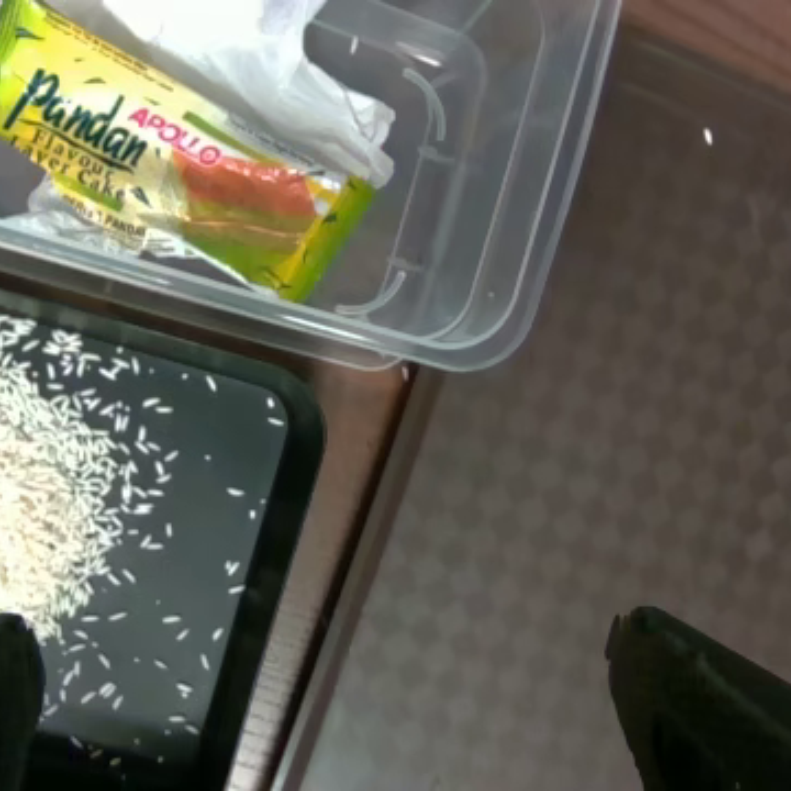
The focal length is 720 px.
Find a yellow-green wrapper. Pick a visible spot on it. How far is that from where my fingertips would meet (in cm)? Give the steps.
Where the fingertips would meet: pixel (313, 649), depth ≈ 9.5 cm
Yellow-green wrapper: pixel (161, 165), depth ≈ 24.7 cm
Ahead = object depth - fingertip depth = 24.7 - 9.5 = 15.2 cm
Right of the fingertips ≈ -5.4 cm
Down from the fingertips ≈ -11.4 cm
Straight-line distance = sqrt(ahead^2 + right^2 + down^2) = sqrt(15.2^2 + (-5.4)^2 + (-11.4)^2) = 19.8 cm
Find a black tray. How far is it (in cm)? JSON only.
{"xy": [253, 453], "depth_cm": 28.9}
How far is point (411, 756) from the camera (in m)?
0.303
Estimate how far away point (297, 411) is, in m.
0.290
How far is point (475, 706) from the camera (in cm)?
30.5
